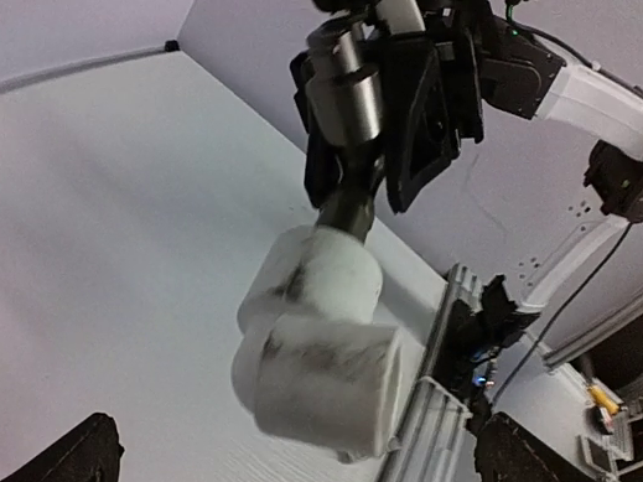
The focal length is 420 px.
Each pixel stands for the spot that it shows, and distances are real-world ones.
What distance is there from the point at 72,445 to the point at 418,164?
17.2 centimetres

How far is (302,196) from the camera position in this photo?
691 mm

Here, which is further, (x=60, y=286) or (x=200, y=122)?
(x=200, y=122)

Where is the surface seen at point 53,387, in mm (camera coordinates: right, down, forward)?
(-234, 132, 306)

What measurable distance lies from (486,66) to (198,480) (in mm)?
412

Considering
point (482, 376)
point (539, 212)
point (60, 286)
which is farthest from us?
point (539, 212)

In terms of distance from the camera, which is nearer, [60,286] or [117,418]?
[117,418]

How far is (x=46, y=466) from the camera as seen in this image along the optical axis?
0.205ft

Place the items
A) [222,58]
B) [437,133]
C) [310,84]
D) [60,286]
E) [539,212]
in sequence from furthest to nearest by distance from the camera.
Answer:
[222,58] > [539,212] > [60,286] > [437,133] > [310,84]

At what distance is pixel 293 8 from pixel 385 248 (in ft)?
1.530

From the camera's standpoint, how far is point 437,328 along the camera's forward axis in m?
0.661

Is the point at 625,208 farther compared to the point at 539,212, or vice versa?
the point at 539,212

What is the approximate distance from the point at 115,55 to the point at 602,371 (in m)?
1.920

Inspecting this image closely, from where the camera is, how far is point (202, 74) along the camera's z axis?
76.0 cm

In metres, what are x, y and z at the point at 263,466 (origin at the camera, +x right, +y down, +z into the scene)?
(-0.055, 0.224, 0.375)

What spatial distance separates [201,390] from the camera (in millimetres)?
392

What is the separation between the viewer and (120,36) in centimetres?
65.2

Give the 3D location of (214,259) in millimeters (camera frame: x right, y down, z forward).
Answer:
(-130, 23, 506)

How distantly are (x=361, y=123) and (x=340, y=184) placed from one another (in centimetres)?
2.5

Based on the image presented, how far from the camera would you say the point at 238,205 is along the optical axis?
59.1 centimetres

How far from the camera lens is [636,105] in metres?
0.296

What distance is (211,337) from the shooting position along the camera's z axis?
43.7 centimetres

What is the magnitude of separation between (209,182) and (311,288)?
0.512 m
